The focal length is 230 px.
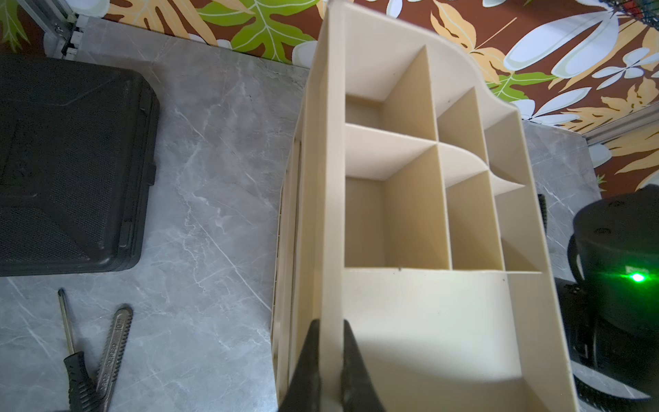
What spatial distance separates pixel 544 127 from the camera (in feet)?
1.953

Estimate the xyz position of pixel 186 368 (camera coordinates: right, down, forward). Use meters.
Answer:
(-0.175, 0.192, 0.287)

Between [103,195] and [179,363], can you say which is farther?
[179,363]

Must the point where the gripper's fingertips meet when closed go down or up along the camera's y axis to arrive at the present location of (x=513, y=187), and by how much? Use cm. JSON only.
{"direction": "up", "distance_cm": 6.1}

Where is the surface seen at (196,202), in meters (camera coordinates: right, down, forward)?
(-0.189, -0.002, 0.334)

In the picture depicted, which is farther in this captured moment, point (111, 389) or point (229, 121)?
point (229, 121)

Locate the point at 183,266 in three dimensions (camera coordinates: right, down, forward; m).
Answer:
(-0.194, 0.079, 0.311)

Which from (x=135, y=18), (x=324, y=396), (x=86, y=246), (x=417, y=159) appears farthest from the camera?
(x=135, y=18)

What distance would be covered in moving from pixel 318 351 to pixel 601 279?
182 millimetres

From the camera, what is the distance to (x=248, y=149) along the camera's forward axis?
1.220 feet

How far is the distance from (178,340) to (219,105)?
32.2 cm

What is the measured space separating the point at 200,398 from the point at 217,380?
24mm

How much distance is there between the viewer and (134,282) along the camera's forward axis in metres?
0.293

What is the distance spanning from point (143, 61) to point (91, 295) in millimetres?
321

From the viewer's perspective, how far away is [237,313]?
1.035ft

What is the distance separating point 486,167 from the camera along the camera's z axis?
147 mm

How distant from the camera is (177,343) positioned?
0.953ft

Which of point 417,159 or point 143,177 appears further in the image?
point 143,177

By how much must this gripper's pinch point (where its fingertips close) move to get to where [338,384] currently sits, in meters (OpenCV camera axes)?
(0.003, 0.001, -0.025)

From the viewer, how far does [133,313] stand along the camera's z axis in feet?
0.937

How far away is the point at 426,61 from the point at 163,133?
0.365 meters

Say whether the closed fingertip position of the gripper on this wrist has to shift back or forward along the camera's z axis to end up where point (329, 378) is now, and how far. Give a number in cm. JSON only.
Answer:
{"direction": "back", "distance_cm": 2.5}

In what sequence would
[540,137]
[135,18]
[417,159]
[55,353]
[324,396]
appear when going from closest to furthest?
[324,396] → [417,159] → [55,353] → [135,18] → [540,137]

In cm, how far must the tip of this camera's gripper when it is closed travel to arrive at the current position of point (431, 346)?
8.7

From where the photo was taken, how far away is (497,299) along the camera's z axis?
0.160 m

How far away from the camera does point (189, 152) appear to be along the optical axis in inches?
13.67

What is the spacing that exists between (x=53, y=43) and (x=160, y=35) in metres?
0.153
